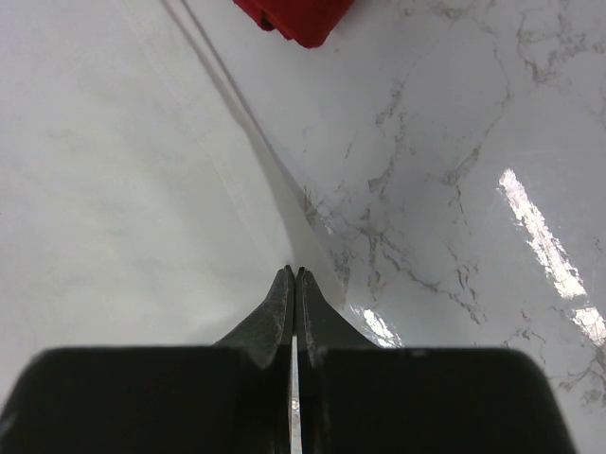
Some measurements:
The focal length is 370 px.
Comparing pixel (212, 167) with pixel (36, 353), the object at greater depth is pixel (36, 353).
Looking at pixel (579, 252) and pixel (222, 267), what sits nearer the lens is pixel (579, 252).
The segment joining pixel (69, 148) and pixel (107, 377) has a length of 203 mm.
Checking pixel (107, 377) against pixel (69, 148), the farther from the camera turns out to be pixel (69, 148).
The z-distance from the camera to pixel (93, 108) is 183 mm.
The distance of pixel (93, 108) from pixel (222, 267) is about 103 mm.
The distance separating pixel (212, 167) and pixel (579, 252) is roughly 143 mm.
